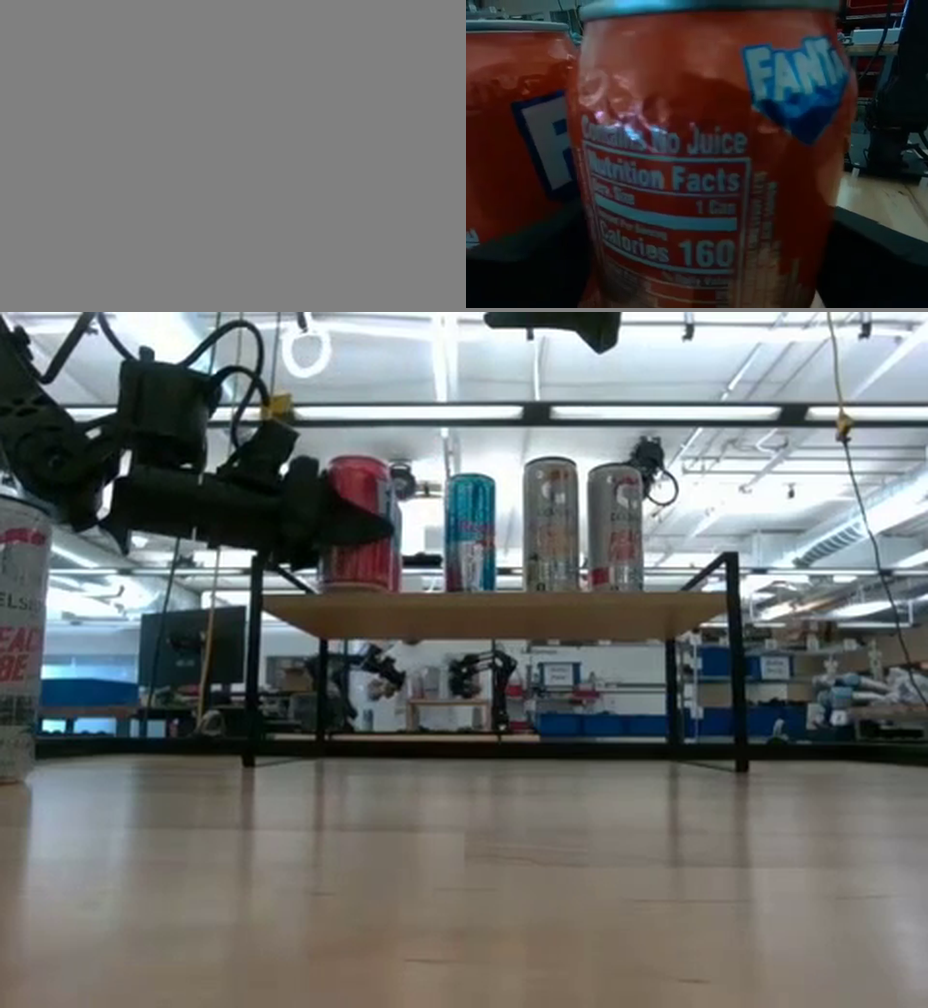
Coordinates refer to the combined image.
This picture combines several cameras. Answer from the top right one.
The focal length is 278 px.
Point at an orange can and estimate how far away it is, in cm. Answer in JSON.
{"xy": [707, 154], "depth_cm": 5.6}
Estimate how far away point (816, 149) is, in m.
0.058
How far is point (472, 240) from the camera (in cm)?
9.2
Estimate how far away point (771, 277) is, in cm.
7.1
